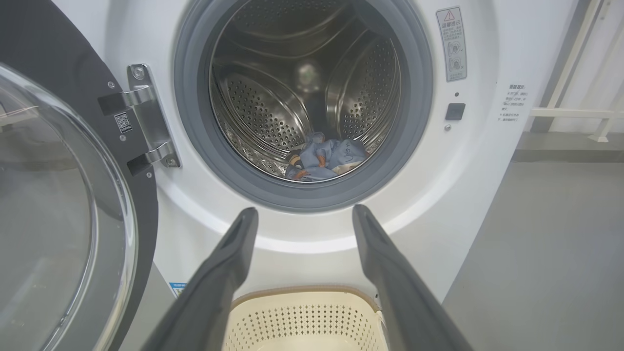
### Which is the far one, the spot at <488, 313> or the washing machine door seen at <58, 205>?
spot at <488, 313>

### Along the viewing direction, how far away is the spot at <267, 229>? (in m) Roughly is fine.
0.42

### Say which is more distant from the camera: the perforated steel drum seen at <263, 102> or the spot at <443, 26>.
perforated steel drum seen at <263, 102>

